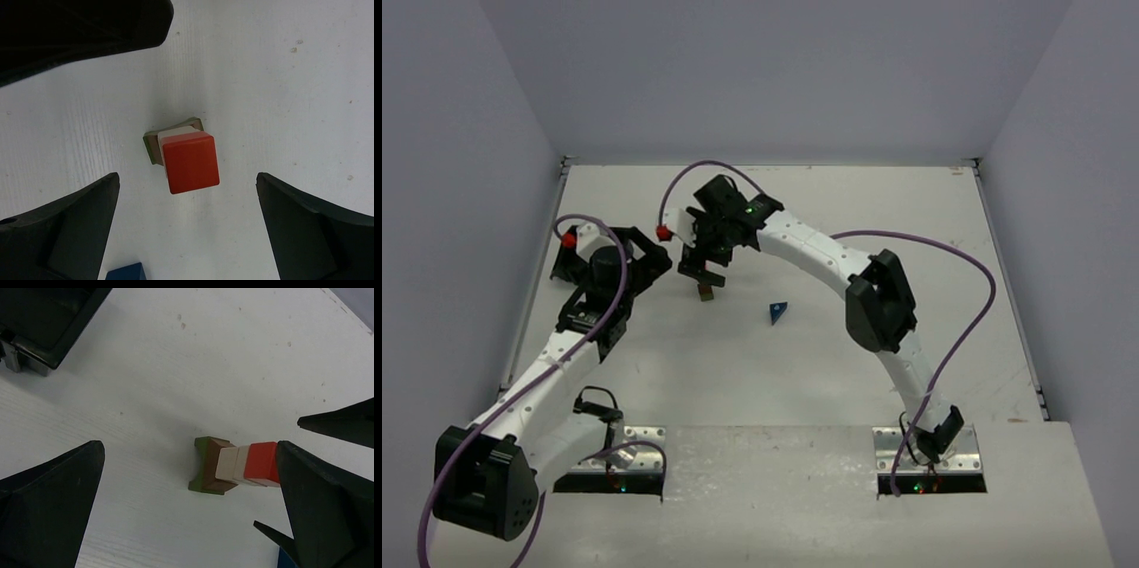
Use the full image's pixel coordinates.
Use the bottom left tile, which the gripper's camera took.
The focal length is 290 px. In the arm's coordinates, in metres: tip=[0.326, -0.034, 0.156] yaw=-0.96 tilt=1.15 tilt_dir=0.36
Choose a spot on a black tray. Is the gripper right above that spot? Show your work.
Black tray: at (66, 338)
Going straight down, the gripper lands at: (116, 471)
Offset right in the picture ~ -0.061 m
Offset up in the picture ~ 0.090 m
Picture right, in the arm's axes = (cos(yaw), sin(yaw)) = (cos(-0.96), sin(-0.96)) = (0.574, -0.819)
Picture up, in the arm's axes = (-sin(yaw), cos(yaw)) = (0.819, 0.574)
Move = offset right * picture right + offset up * picture up = -0.061 * (0.574, -0.819) + 0.090 * (0.819, 0.574) = (0.039, 0.102) m
Target = tip + move = (0.326, -0.034) + (0.039, 0.102) = (0.365, 0.068) m
Length of the move = sqrt(0.039**2 + 0.102**2) = 0.109 m
Lined up (within 0.02 m)? 0.109 >= 0.02, so no
